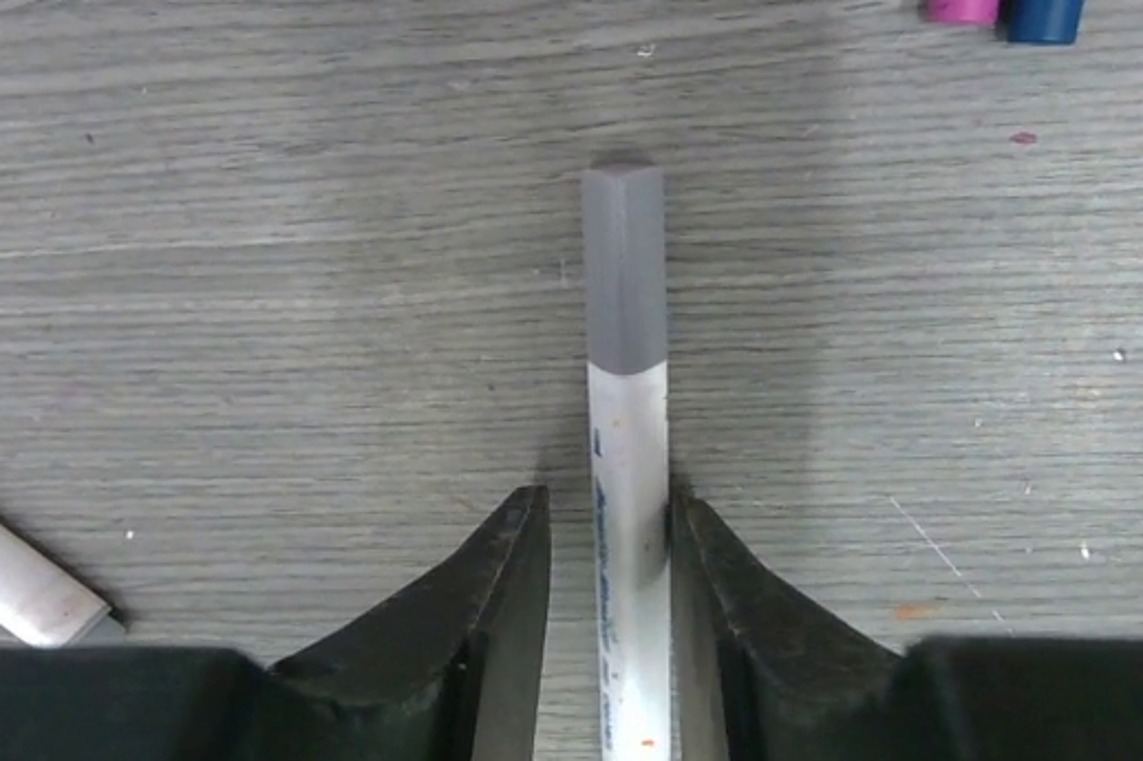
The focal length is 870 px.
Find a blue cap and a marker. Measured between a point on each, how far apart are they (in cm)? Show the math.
Blue cap: pixel (1047, 9), depth ≈ 11.3 cm
Marker: pixel (625, 237), depth ≈ 12.6 cm
Gap in the image plane ≈ 6.2 cm
Depth gap = 12.6 - 11.3 = 1.3 cm
Straight-line distance = sqrt(gap in the image plane^2 + depth gap^2) = sqrt(6.2^2 + 1.3^2) = 6.3 cm
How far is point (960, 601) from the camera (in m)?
0.155
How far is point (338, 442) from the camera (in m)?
0.152
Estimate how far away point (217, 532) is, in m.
0.161
